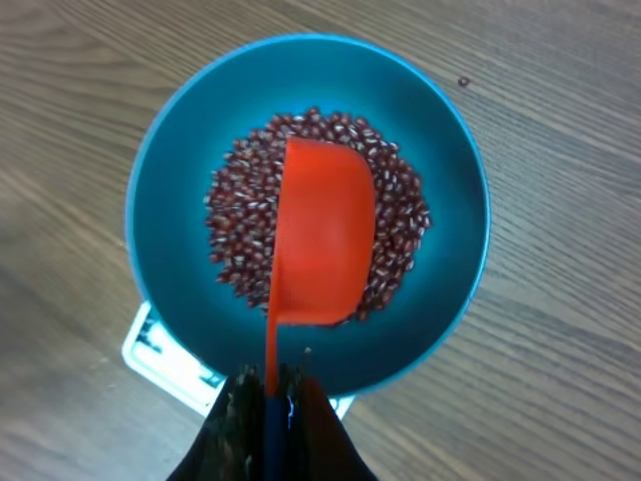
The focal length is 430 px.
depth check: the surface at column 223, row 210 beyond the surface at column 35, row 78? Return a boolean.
false
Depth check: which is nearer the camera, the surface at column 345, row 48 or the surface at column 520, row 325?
The surface at column 345, row 48 is closer to the camera.
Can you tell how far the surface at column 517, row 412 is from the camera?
Maybe 28.3 centimeters.
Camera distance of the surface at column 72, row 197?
The surface at column 72, row 197 sits about 31.7 centimeters away.
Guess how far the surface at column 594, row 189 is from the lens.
Close to 28.1 centimeters.
